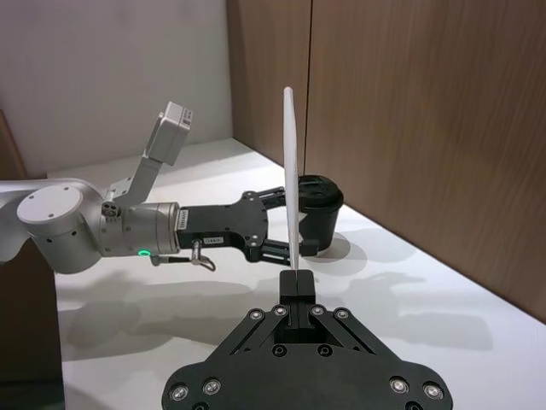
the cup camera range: 47.2 cm.
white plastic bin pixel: Not visible.
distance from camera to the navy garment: No navy garment visible.
